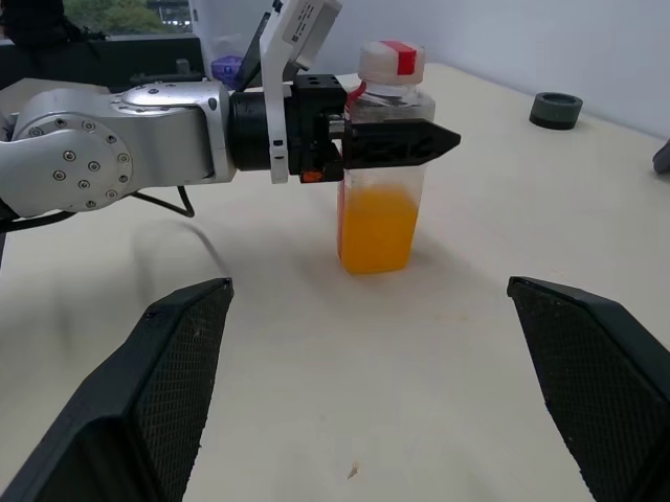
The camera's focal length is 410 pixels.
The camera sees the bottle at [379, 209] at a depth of 28.9 cm.
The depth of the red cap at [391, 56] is 23.4 cm.
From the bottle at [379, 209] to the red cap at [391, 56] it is 9.8 cm.
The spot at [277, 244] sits 36.0 cm from the camera.
